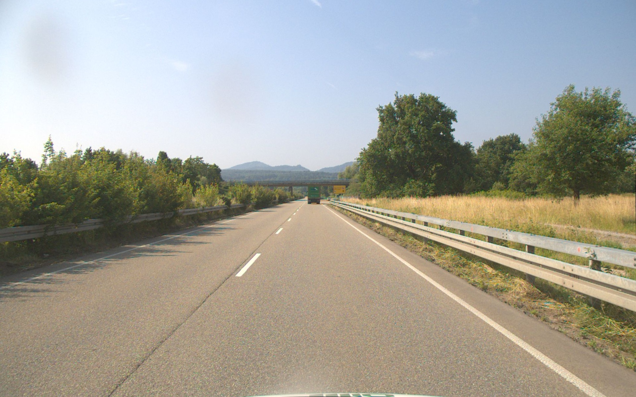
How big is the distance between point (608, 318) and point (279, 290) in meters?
4.87

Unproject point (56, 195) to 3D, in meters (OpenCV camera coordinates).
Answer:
(-7.03, 0.00, 14.10)

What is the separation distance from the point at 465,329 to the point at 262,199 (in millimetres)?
64856

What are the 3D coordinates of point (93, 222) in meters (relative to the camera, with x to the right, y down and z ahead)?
(-7.13, 0.80, 16.61)

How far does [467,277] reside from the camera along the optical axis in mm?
10619

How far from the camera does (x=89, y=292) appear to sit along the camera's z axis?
8.68 m

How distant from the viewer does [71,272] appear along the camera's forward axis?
10.9 meters

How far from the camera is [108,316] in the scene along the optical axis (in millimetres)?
6894

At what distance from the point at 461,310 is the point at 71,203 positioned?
414 inches

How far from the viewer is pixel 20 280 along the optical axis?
9.94 meters

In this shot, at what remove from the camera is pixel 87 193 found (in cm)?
1508

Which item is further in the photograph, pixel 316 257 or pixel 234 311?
pixel 316 257

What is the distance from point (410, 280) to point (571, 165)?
2422cm

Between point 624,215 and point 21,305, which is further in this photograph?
point 624,215

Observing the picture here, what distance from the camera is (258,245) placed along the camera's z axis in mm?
16997

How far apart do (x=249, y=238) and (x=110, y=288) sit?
11.3 metres

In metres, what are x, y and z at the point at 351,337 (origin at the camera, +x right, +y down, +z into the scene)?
(0.32, 1.52, 6.01)

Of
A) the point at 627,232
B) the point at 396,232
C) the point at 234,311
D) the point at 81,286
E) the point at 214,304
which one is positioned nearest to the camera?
the point at 234,311

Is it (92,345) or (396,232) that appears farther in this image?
(396,232)

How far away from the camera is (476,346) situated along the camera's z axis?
568cm

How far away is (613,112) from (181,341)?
1284 inches

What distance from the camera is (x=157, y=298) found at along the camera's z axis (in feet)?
26.6

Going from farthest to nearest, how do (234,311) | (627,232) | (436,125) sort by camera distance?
(436,125) > (627,232) > (234,311)
